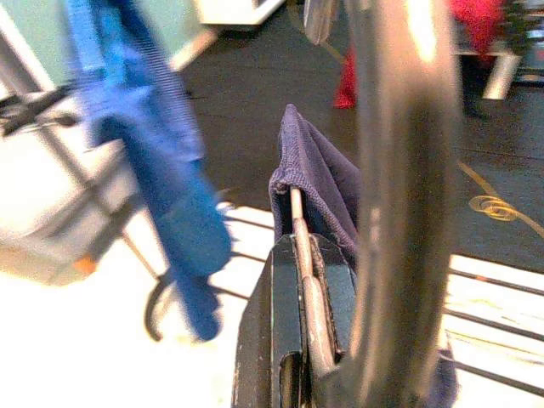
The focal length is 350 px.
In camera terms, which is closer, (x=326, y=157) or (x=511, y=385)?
(x=326, y=157)

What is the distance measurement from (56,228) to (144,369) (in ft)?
1.329

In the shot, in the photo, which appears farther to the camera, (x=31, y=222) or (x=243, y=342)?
(x=31, y=222)

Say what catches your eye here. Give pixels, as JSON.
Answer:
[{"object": "thin metal wire hanger", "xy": [304, 285]}, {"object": "navy-draped hanger", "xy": [295, 161]}]

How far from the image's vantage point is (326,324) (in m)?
0.064

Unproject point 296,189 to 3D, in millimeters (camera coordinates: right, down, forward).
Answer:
(8, -4, 114)

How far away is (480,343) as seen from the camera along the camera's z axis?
0.784 m

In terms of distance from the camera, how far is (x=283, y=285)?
7.2 centimetres

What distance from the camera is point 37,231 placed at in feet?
2.571

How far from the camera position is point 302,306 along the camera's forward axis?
0.220ft

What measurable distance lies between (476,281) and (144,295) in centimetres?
89.1

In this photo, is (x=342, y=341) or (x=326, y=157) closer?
(x=342, y=341)

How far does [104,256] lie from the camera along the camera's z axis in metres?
1.090

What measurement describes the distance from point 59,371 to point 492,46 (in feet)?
5.037

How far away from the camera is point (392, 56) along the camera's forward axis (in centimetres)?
4.9

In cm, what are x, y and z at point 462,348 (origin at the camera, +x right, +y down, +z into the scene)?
(43.8, 33.5, 78.1)

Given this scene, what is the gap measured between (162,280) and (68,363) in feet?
1.102

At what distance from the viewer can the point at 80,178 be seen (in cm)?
58.6
